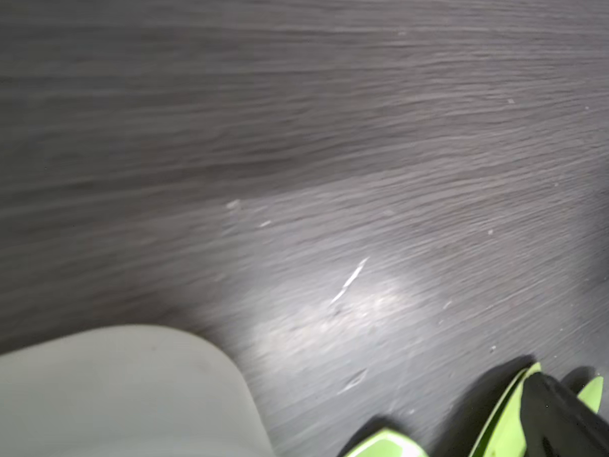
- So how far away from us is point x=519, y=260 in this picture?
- 17.4 cm
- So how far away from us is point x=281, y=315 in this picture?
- 13.3 cm
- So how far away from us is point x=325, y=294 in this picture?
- 13.7 cm
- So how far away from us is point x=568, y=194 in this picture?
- 17.6 cm
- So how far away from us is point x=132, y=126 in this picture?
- 10.2 cm
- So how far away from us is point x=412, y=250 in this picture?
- 14.7 cm
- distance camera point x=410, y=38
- 12.0 cm
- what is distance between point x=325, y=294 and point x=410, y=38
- 9.9 cm
